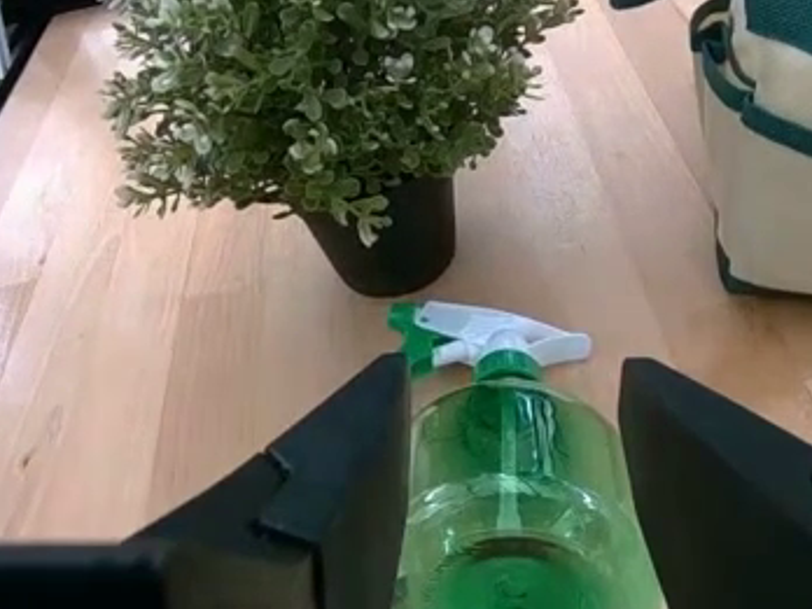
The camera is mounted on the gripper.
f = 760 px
Query: Lateral shift needed to align the end effector with the bottle located at (x=528, y=589) in cm?
Result: 1.0cm right.
Query: How big a vertical shift, in the end effector's frame, aims the gripper at the bottle located at (x=528, y=589) in cm?
Result: 10.1cm down.
Query: Tell me the along-axis distance from the gripper's tips to the bottle located at (x=528, y=589). Answer in cm.
Result: 6.8cm.
